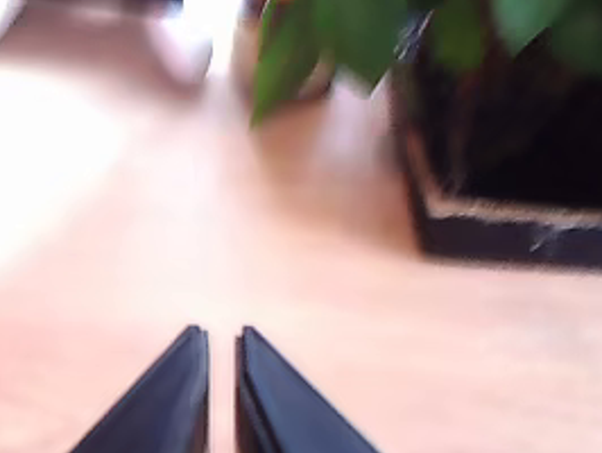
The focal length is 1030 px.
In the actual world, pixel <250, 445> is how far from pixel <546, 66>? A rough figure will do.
Approximately 44 centimetres.
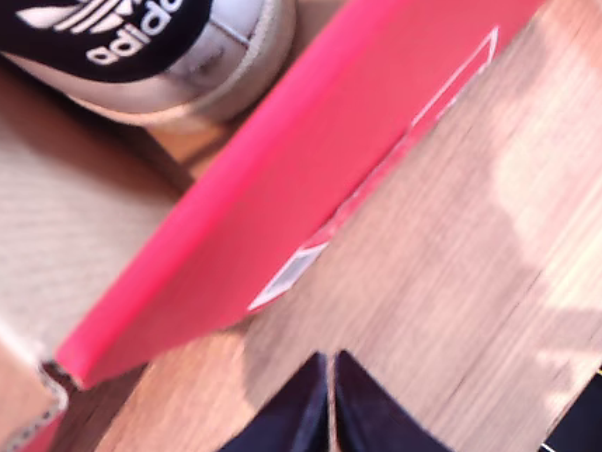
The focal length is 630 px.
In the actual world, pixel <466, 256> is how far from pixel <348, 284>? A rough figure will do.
Approximately 4 centimetres.
